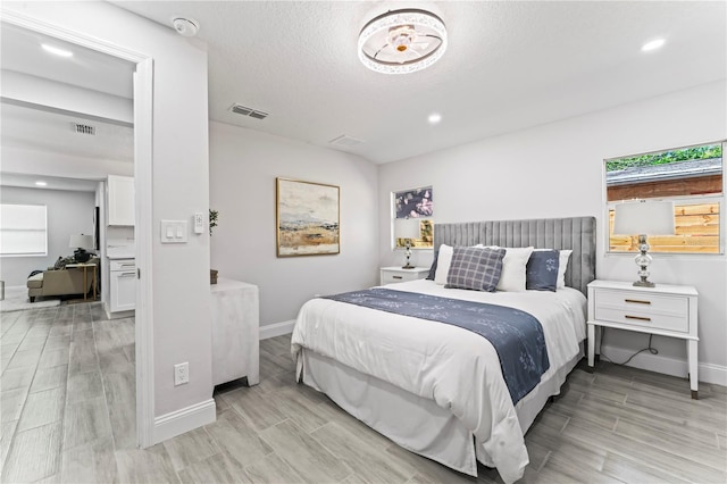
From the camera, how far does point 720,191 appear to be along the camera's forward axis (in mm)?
2562

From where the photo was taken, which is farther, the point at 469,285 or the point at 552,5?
the point at 469,285

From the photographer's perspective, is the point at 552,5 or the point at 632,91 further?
the point at 632,91

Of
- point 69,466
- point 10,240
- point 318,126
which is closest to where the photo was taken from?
point 69,466

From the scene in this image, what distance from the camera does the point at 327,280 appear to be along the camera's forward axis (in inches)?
177

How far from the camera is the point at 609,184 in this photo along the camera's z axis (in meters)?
3.07

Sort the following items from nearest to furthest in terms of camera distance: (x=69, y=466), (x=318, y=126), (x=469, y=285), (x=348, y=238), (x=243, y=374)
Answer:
(x=69, y=466)
(x=243, y=374)
(x=469, y=285)
(x=318, y=126)
(x=348, y=238)

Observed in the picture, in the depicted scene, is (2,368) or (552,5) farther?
(2,368)

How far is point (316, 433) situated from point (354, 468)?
39 cm

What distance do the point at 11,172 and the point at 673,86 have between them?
26.8 ft

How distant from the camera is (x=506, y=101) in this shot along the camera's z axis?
291 cm

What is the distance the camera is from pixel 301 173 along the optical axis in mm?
4168

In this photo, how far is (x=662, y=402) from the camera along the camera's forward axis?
87.1 inches

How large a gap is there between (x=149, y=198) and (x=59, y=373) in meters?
2.28

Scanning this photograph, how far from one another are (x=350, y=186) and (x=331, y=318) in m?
2.94

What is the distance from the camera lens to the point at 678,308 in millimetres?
2312

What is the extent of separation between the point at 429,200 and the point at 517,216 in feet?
4.35

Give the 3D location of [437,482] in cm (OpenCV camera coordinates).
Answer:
(37, 118, 148)

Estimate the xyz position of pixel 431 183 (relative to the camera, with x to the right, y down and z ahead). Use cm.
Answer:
(101, -88, 452)

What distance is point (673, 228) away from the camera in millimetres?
2439

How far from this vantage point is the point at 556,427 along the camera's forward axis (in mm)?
1922

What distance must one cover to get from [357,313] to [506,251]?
1859mm

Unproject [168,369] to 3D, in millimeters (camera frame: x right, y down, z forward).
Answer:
(-1197, 785, 1850)
